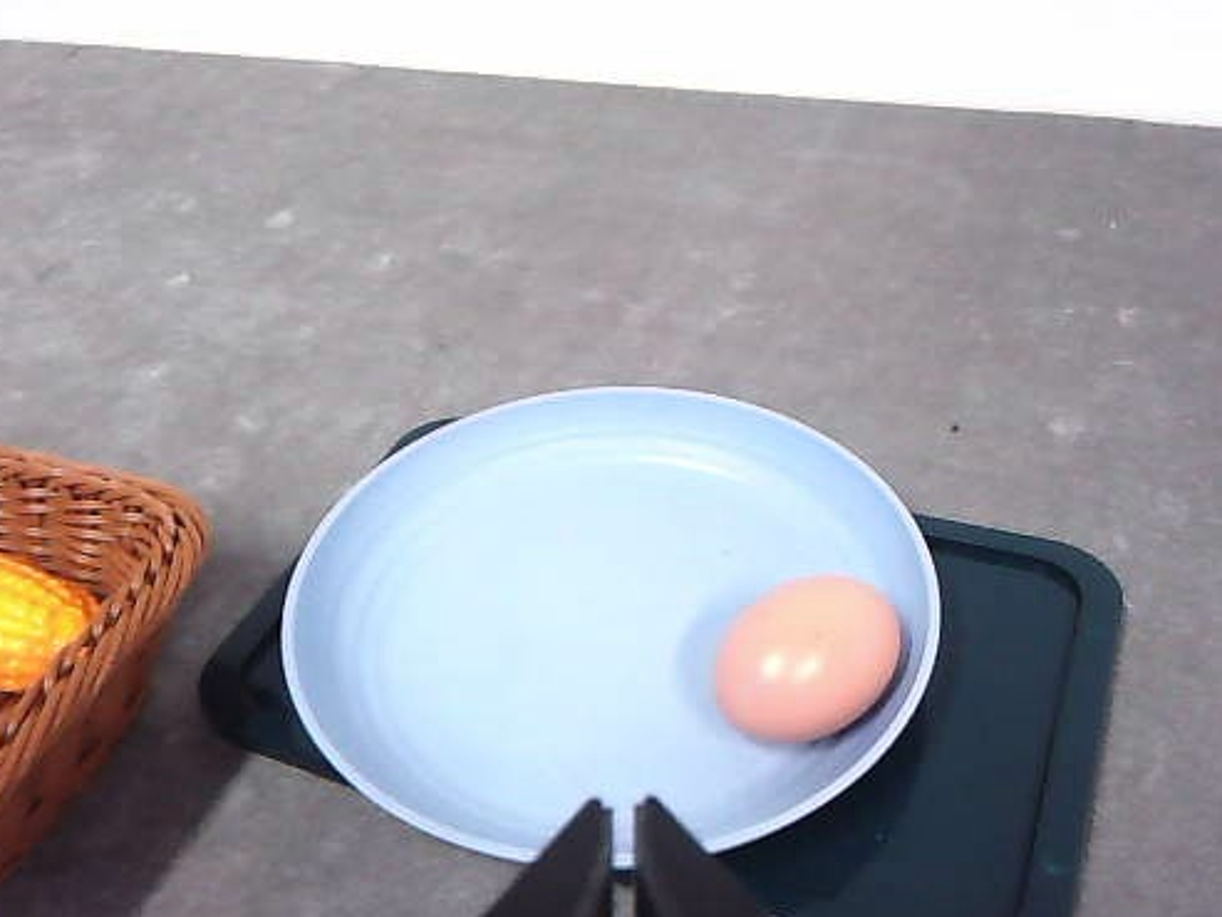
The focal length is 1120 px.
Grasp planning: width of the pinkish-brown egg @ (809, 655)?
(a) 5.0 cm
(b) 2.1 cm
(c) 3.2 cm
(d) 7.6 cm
a
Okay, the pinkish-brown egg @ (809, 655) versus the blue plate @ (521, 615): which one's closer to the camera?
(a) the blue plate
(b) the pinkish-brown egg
b
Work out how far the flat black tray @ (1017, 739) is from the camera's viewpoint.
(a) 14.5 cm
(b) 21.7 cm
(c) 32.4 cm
c
